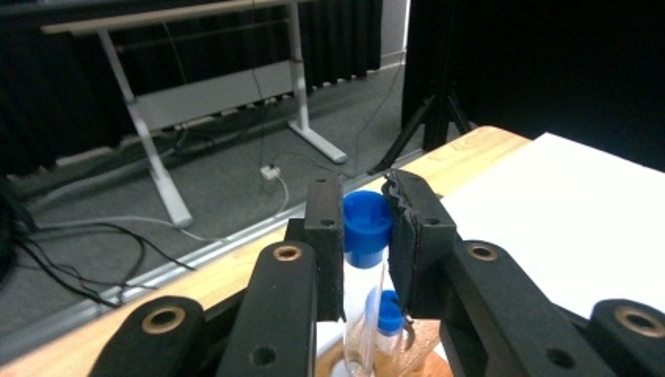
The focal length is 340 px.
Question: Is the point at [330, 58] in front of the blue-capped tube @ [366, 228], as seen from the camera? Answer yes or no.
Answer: no

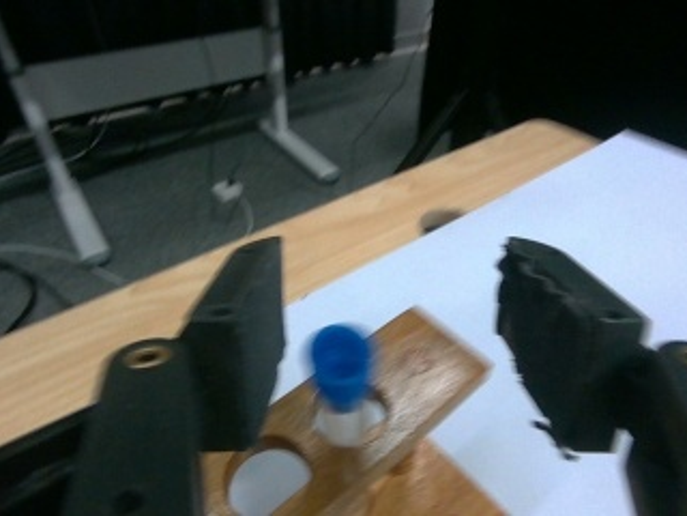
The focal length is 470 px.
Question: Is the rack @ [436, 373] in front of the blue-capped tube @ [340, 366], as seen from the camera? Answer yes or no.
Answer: no

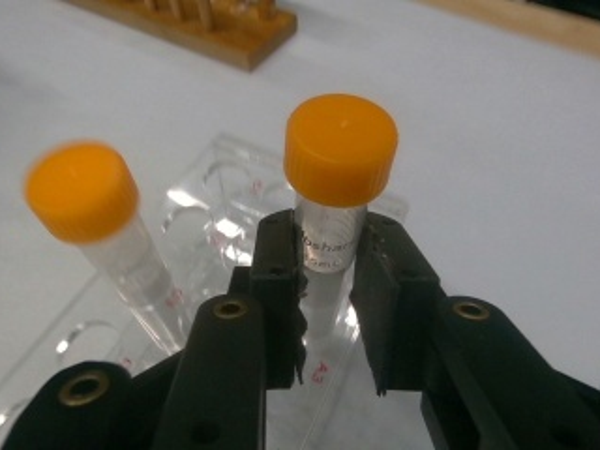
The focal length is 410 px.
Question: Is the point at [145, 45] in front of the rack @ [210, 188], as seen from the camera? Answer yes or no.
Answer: no

